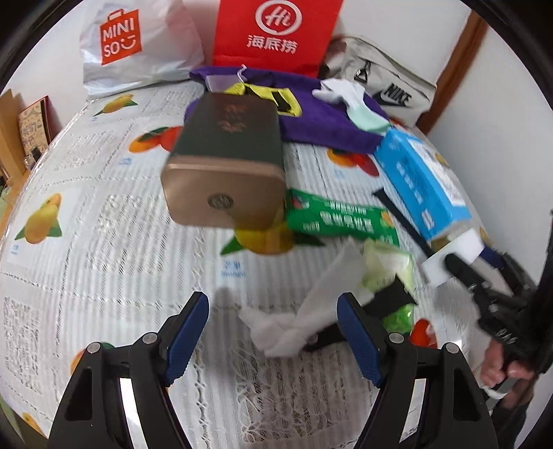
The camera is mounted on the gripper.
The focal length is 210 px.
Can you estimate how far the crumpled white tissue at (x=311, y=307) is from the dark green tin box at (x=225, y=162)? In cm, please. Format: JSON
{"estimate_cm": 10.4}

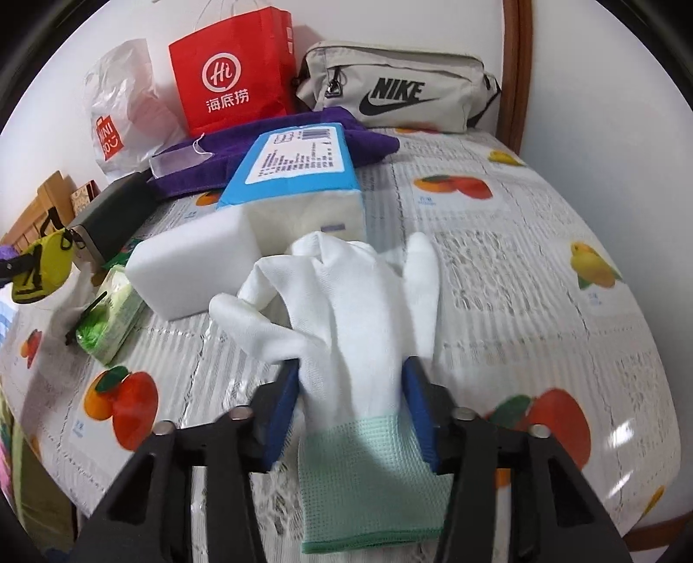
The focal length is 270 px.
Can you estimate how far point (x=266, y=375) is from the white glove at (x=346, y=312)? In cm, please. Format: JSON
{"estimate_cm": 5.3}

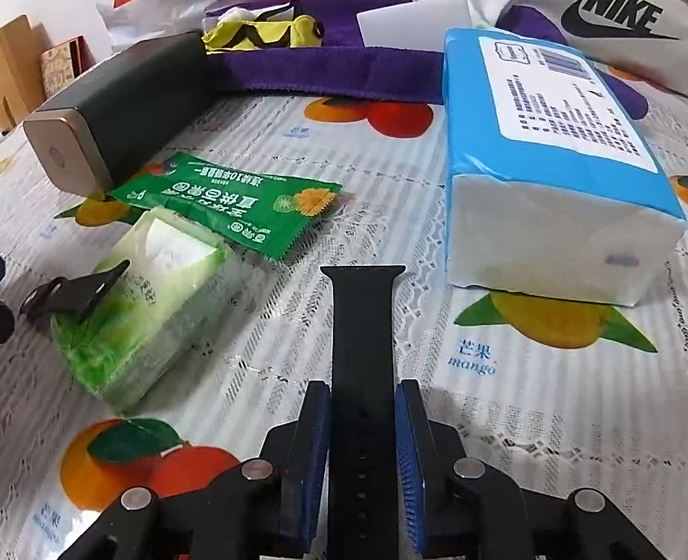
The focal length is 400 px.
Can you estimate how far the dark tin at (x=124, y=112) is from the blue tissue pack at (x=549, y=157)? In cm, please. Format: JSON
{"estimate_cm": 22.5}

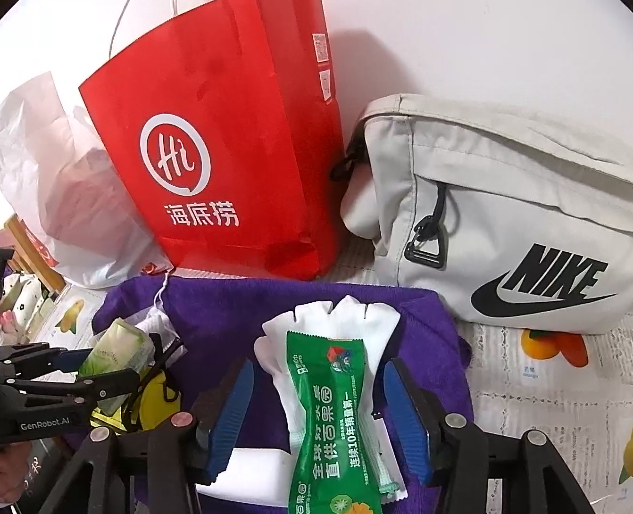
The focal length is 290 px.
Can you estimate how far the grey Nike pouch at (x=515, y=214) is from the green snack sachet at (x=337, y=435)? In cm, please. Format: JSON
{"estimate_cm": 18.2}

